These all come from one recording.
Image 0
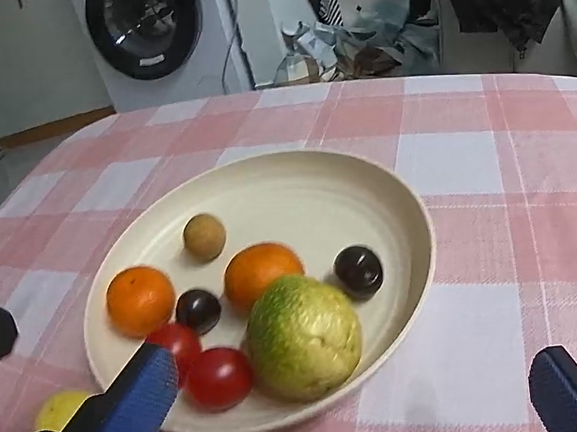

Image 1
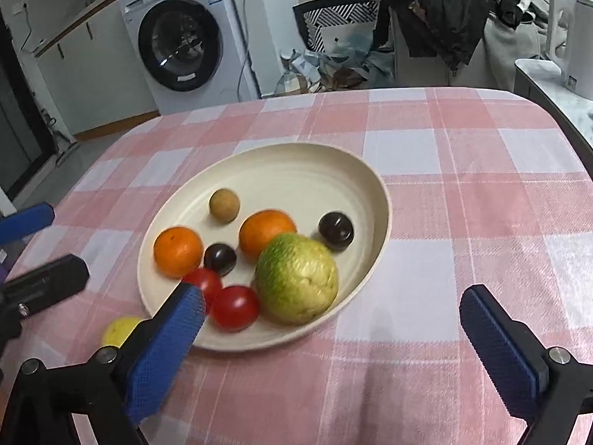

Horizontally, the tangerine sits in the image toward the left.
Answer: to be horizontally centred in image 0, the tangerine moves right.
